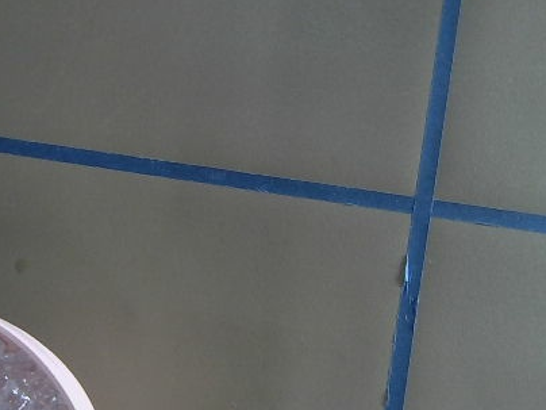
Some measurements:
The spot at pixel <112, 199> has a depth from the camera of 37.9 centimetres.
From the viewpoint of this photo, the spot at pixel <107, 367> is 36.4 centimetres away.
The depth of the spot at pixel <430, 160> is 37.6 centimetres.
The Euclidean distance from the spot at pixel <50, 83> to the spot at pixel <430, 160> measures 23.9 centimetres.
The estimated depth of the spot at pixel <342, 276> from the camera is 36.8 centimetres.
